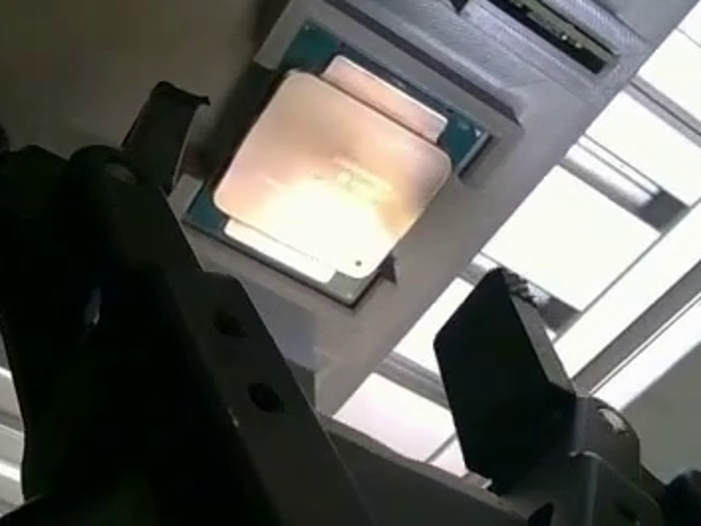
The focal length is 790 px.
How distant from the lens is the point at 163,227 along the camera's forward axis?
0.103 metres

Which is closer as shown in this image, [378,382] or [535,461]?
[535,461]

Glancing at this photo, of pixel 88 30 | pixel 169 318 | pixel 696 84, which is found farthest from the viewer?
pixel 696 84

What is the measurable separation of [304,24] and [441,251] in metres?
0.070

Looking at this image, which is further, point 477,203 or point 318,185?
point 477,203

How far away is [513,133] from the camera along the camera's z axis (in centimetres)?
17.0

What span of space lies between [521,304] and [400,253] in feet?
0.186

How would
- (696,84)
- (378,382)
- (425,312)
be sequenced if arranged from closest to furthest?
(696,84) → (425,312) → (378,382)

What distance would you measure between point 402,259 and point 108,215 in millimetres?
107

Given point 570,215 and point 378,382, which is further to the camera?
point 378,382

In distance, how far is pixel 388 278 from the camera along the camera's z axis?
0.189 metres

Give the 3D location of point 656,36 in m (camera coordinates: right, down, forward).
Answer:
(0.065, -0.049, 0.170)

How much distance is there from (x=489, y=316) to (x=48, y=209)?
3.15 inches

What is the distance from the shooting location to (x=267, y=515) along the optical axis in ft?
0.213

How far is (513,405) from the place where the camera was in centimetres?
13.1

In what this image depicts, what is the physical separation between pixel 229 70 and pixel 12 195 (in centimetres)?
7.4

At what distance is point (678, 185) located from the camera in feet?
0.658

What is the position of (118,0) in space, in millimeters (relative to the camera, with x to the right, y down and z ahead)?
(-48, -55, 159)

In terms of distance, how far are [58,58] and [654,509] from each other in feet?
0.462

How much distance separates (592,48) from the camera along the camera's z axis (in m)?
0.145

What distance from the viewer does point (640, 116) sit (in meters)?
0.189

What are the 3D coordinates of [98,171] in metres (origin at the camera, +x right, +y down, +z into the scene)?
(-0.036, -0.013, 0.109)

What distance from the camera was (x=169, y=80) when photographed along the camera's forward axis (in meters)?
0.169
